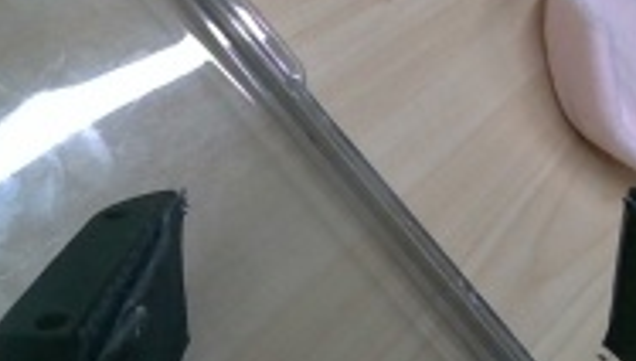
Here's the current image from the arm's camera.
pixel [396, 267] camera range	16.1 cm.
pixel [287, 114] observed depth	16.4 cm.
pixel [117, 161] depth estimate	14.2 cm.
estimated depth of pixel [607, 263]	19.3 cm.
